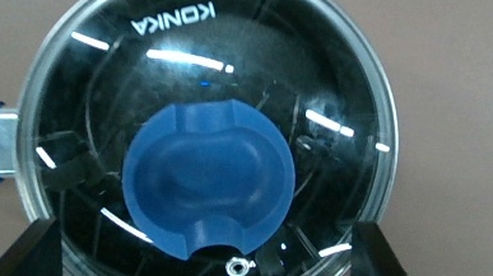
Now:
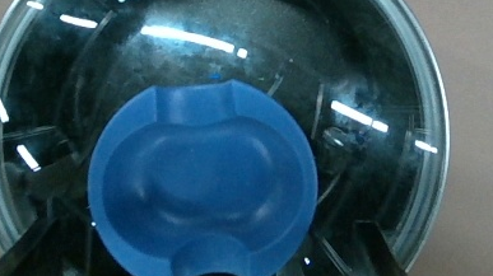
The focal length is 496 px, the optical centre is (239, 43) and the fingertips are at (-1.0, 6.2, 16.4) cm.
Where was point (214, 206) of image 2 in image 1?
[217, 194]
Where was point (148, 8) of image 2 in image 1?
[163, 40]
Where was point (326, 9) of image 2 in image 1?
[304, 35]
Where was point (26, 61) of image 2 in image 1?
[60, 80]
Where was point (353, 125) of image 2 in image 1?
[322, 132]
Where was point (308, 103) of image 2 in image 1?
[288, 115]
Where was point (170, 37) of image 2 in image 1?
[179, 62]
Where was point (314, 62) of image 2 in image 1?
[293, 81]
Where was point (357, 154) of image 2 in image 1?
[325, 155]
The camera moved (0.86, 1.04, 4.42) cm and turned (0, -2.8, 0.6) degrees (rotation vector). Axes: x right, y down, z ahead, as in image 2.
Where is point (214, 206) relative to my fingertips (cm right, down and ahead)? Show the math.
In image 1: (217, 194)
Lens distortion: small
Without the rotation = (217, 194) rotated by (0, 2.8, -0.6) degrees = (243, 194)
Parallax in x = 243 − 214 = 29 px
Pixels from centre = 243 − 239 = 4 px
Depth = (focal length × move right − pixels from centre × move ahead) / parallax = (496 × 0.86 − 4 × 4.42) / 29 = (426.56 − 17.68) / 29 = 408.88 / 29 = 14.1 cm
Right of the camera = (x − centre x) × depth / focal length = (214 − 239) × 14.1 / 496 = -0.7 cm
Down from the camera = (y − centre y) × depth / focal length = (206 − 43) × 14.1 / 496 = 4.6 cm
From the fingertips = (right, down, depth) − fingertips = (-0.7, 4.6, 14.1) − (-1.0, 6.2, 16.4) = (0.3, -1.6, -2.3) cm
Between the fingers? maybe
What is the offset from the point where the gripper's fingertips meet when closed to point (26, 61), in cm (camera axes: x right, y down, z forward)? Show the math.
In image 1: (60, 80)
Lens distortion: small
Without the rotation = (60, 80) rotated by (0, 2.8, -0.6) degrees = (87, 81)
Parallax in x = 87 − 26 = 61 px
Pixels from centre = 87 − 239 = -152 px
Depth = (focal length × move right − pixels from centre × move ahead) / parallax = (496 × 0.86 − (-152) × 4.42) / 61 = (426.56 − (-671.84)) / 61 = 1098.4 / 61 = 18.0 cm
Right of the camera = (x − centre x) × depth / focal length = (26 − 239) × 18.0 / 496 = -7.7 cm
Down from the camera = (y − centre y) × depth / focal length = (61 − 43) × 18.0 / 496 = 0.7 cm
From the fingertips = (right, down, depth) − fingertips = (-7.7, 0.7, 18.0) − (-1.0, 6.2, 16.4) = (-6.7, -5.5, 1.6) cm
Between the fingers? no
